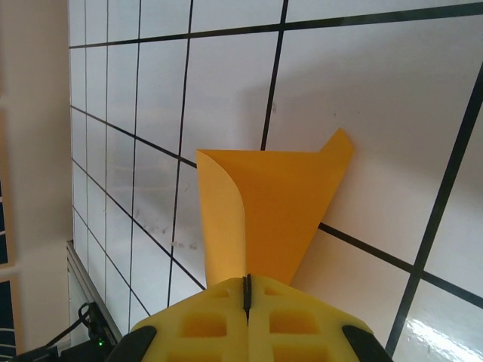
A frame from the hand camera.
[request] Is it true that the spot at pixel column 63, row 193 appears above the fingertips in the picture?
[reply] Yes.
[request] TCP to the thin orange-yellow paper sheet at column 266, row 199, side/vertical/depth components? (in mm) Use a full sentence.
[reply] The thin orange-yellow paper sheet at column 266, row 199 is 8 mm right, 9 mm up and 45 mm forward.
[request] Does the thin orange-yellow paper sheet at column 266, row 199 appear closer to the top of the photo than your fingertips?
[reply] Yes.
